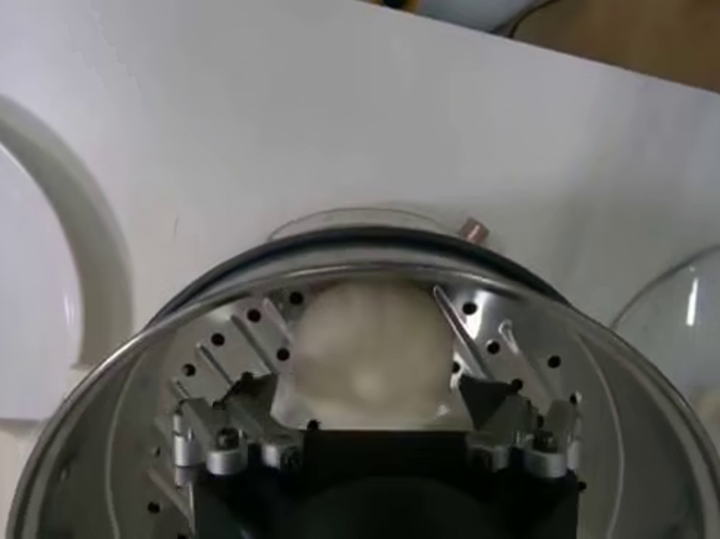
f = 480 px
Please report the distance between the lens and the tray at column 225, row 344. A rough figure will do. Spell it out.

Two hundred forty-four millimetres

Please report the distance between the lens and the surface at column 700, row 372. A rough figure will do. Spell it out.

Four hundred twenty millimetres

Please report the distance between the lens and the surface at column 254, row 66. A rough figure will do. Spell it out.

Three hundred forty-six millimetres

